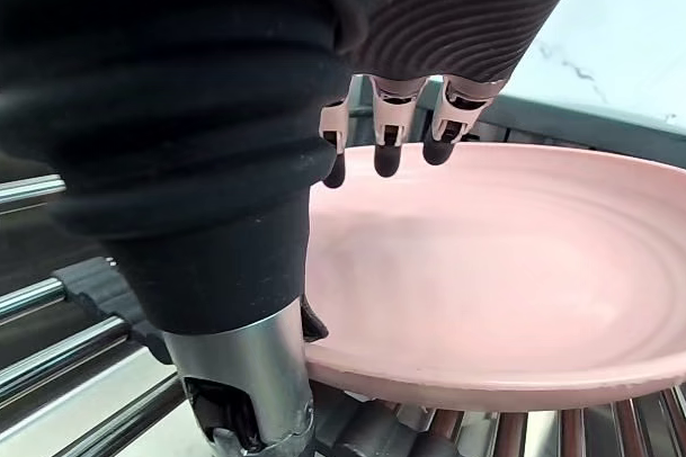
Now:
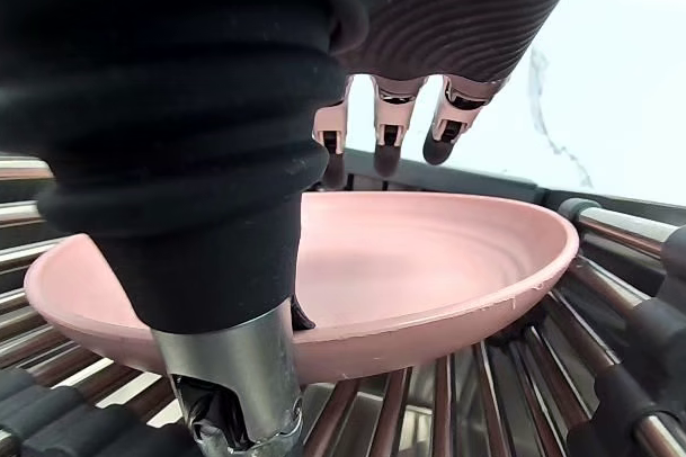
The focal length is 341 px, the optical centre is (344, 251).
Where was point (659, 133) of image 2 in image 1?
out of view
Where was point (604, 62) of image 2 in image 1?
out of view
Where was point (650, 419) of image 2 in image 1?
out of view
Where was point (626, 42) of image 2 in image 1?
out of view
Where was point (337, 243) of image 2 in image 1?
[464, 206]
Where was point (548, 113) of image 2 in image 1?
out of view
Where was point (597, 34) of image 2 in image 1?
out of view
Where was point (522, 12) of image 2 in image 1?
on the gripper
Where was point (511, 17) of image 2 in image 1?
on the gripper
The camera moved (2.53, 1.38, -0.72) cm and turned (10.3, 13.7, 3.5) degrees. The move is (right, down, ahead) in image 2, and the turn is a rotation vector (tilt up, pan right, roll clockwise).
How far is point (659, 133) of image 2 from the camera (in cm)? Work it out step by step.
In image 1: out of view, so can't triangulate
Depth by eye ≈ 35.2 cm
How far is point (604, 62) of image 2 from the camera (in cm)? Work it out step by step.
In image 1: out of view, so can't triangulate
Depth by eye ≈ 35.3 cm
